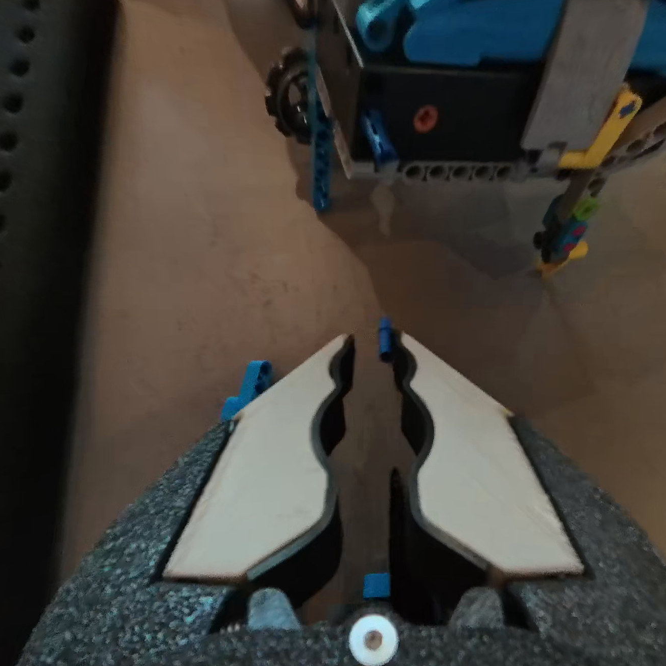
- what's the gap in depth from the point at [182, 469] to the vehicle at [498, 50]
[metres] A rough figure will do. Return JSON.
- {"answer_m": 0.02}
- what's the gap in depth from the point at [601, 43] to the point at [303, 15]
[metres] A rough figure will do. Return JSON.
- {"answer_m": 0.05}
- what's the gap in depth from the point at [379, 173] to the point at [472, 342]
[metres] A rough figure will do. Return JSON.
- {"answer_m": 0.05}
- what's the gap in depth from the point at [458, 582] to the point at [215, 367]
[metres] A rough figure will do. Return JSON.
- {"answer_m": 0.12}
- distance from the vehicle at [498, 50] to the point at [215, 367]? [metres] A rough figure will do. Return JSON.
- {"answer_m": 0.15}
